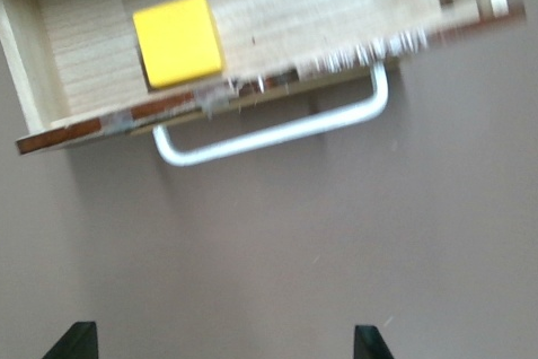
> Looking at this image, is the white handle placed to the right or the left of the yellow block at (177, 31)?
Right.
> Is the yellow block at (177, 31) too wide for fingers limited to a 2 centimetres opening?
Yes.
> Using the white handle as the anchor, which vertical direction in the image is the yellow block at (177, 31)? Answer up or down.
Up.
